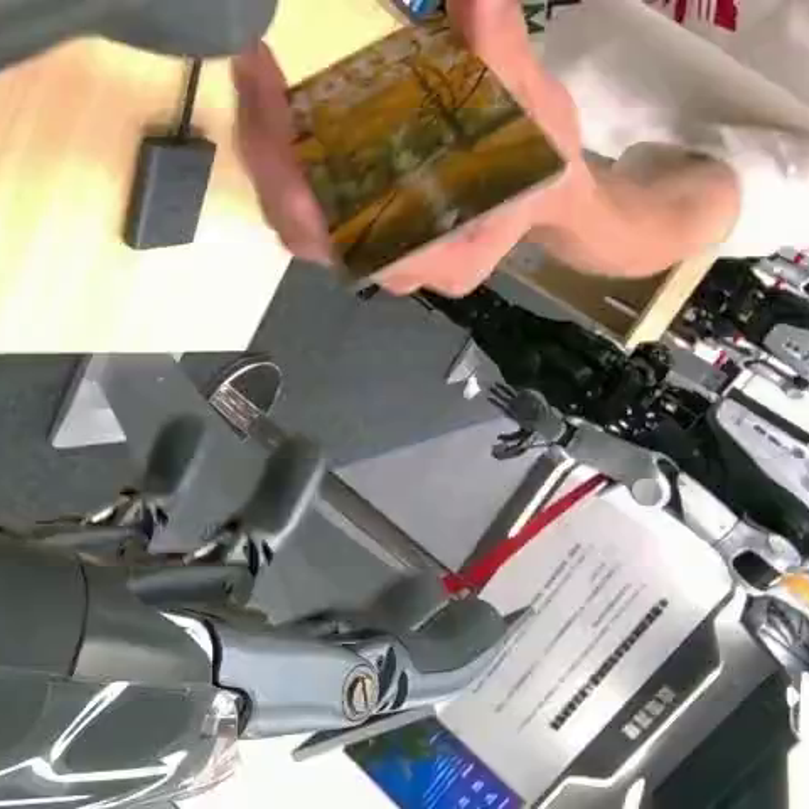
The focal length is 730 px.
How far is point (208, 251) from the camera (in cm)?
54.9
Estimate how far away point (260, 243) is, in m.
0.591
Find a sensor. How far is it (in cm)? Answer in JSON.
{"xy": [167, 189], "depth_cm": 46.0}
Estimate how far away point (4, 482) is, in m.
1.738
